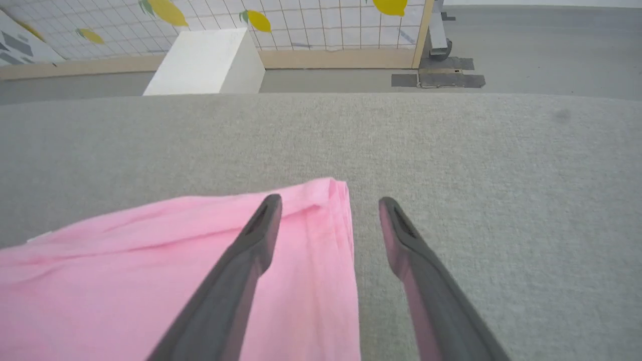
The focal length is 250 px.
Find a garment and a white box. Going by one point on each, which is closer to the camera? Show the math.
Garment: pixel (125, 265), depth ≈ 17.0 cm
White box: pixel (205, 63), depth ≈ 62.7 cm
Depths: 17.0 < 62.7
Closer to the camera: garment
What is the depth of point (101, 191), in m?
0.21
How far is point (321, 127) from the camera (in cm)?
22.3
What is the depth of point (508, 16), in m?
0.71
